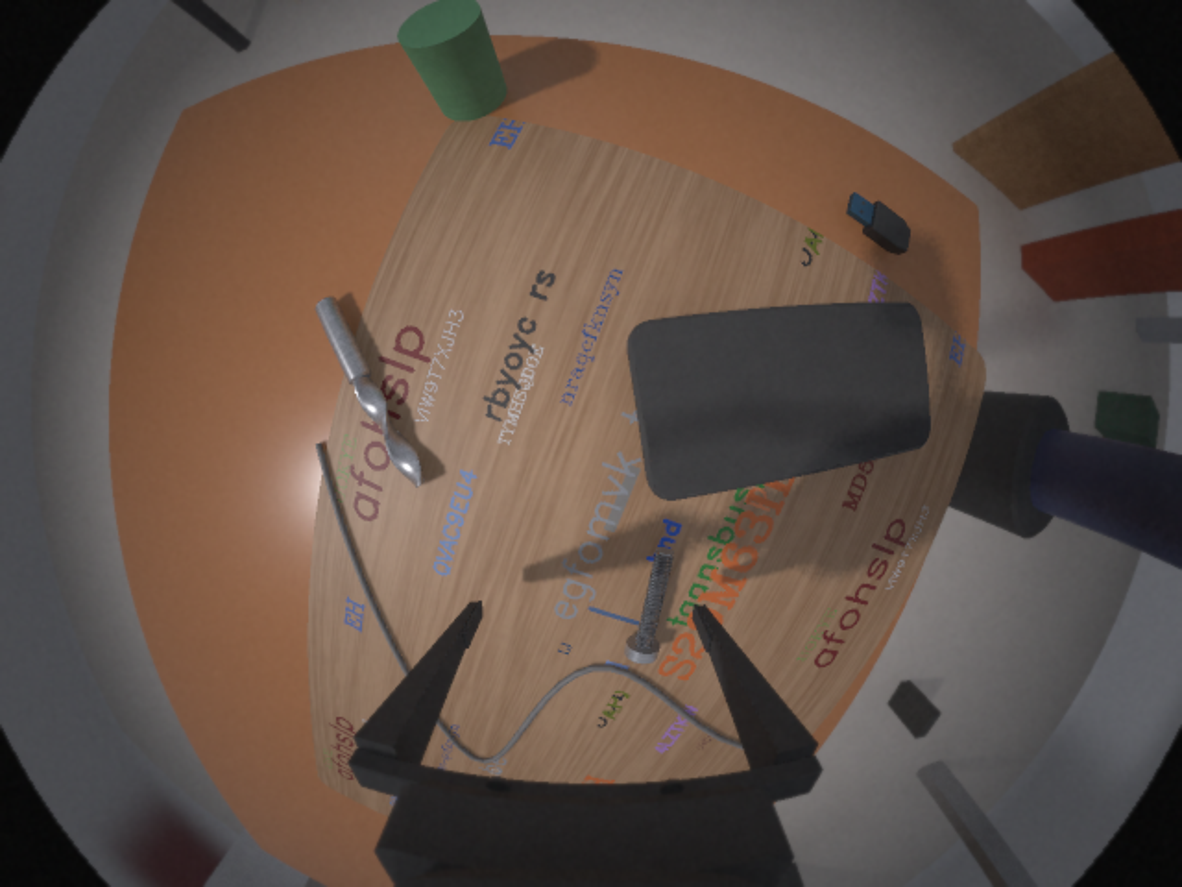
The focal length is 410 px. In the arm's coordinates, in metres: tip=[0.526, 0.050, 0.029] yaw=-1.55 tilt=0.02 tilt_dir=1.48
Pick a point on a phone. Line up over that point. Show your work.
Phone: pixel (776, 392)
Going straight down, the gripper lands at: (588, 588)
Gap right in the picture ≈ 0.071 m
Gap up in the picture ≈ 0.085 m
Picture right, in the arm's axes = (cos(yaw), sin(yaw)) = (cos(-1.55), sin(-1.55)) = (0.021, -1.000)
Picture up, in the arm's axes = (-sin(yaw), cos(yaw)) = (1.000, 0.021)
Move = gap right × picture right + gap up × picture up = 0.071 × (0.021, -1.000) + 0.085 × (1.000, 0.021) = (0.086, -0.069) m
New position = tip + move = (0.526, 0.050) + (0.086, -0.069) = (0.612, -0.019) m
Distance to move = √(0.086² + (-0.069)²) = 0.110 m
Lined up before the move (within 0.02 m)? 0.110 ≥ 0.02, so no
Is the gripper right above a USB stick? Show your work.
USB stick: pixel (880, 224)
Going straight down, the gripper lands at: (588, 588)
Gap right in the picture ≈ 0.127 m
Gap up in the picture ≈ 0.164 m
Picture right, in the arm's axes = (cos(yaw), sin(yaw)) = (cos(-1.55), sin(-1.55)) = (0.021, -1.000)
Picture up, in the arm's axes = (-sin(yaw), cos(yaw)) = (1.000, 0.021)
Move = gap right × picture right + gap up × picture up = 0.127 × (0.021, -1.000) + 0.164 × (1.000, 0.021) = (0.167, -0.124) m
New position = tip + move = (0.526, 0.050) + (0.167, -0.124) = (0.693, -0.074) m
Distance to move = √(0.167² + (-0.124)²) = 0.208 m
Lined up (within 0.02 m)? 0.208 ≥ 0.02, so no
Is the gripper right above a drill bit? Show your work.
Drill bit: pixel (366, 387)
Going straight down, the gripper lands at: (588, 588)
Gap right in the picture ≈ -0.092 m
Gap up in the picture ≈ 0.084 m
Picture right, in the arm's axes = (cos(yaw), sin(yaw)) = (cos(-1.55), sin(-1.55)) = (0.021, -1.000)
Picture up, in the arm's axes = (-sin(yaw), cos(yaw)) = (1.000, 0.021)
Move = gap right × picture right + gap up × picture up = -0.092 × (0.021, -1.000) + 0.084 × (1.000, 0.021) = (0.082, 0.094) m
New position = tip + move = (0.526, 0.050) + (0.082, 0.094) = (0.608, 0.144) m
Distance to move = √(0.082² + 0.094²) = 0.125 m
Lined up (within 0.02 m)? 0.125 ≥ 0.02, so no
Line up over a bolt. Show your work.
Bolt: pixel (645, 642)
Going straight down, the gripper lands at: (588, 588)
Gap right in the picture ≈ 0.025 m
Gap up in the picture ≈ -0.022 m
Picture right, in the arm's axes = (cos(yaw), sin(yaw)) = (cos(-1.55), sin(-1.55)) = (0.021, -1.000)
Picture up, in the arm's axes = (-sin(yaw), cos(yaw)) = (1.000, 0.021)
Move = gap right × picture right + gap up × picture up = 0.025 × (0.021, -1.000) + (-0.022) × (1.000, 0.021) = (-0.021, -0.025) m
New position = tip + move = (0.526, 0.050) + (-0.021, -0.025) = (0.505, 0.025) m
Distance to move = √((-0.021)² + (-0.025)²) = 0.033 m
Lined up before the move (within 0.02 m)? 0.033 ≥ 0.02, so no
